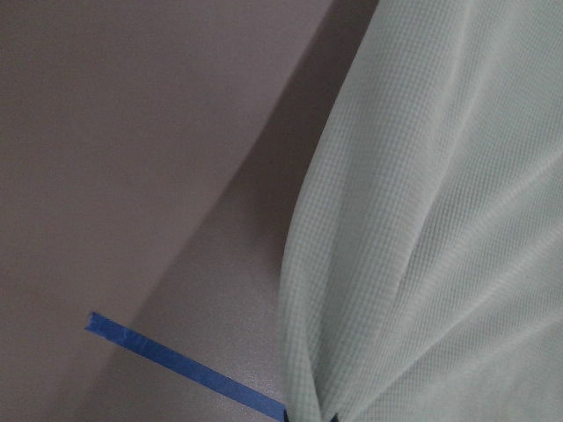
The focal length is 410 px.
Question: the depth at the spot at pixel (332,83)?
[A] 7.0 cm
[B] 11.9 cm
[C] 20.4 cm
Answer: C

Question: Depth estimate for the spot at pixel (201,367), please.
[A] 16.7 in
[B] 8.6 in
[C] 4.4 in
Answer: B

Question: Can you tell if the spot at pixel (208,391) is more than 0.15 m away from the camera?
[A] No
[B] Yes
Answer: B

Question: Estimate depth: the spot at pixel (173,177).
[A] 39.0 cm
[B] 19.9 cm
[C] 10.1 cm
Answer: B

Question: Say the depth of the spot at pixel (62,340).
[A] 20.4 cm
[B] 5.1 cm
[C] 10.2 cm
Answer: A

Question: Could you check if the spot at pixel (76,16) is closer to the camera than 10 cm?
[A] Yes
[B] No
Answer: B

